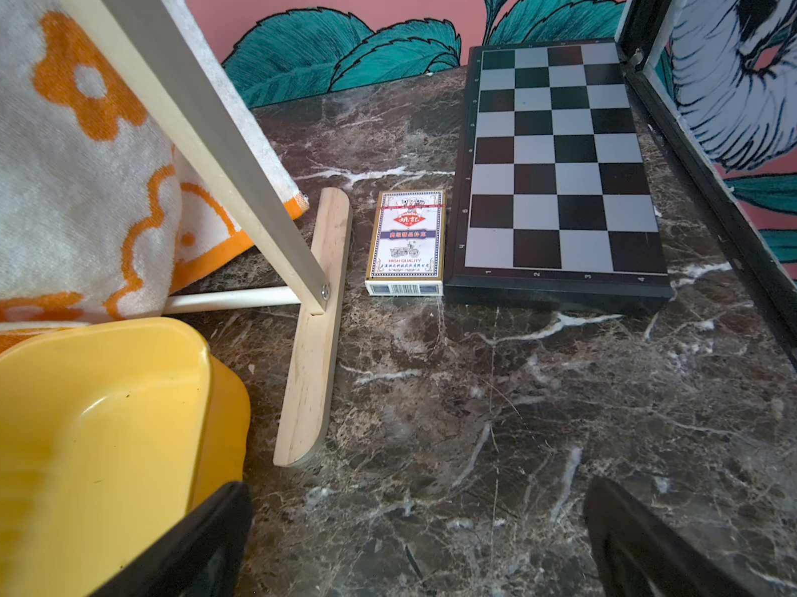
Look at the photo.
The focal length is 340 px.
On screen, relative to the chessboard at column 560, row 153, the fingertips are lower.
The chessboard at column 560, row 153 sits 26.8 centimeters from the gripper's fingertips.
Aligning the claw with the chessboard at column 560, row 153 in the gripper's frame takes 11.7 centimeters right and 7.0 centimeters up.
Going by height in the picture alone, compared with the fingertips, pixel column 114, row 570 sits lower.
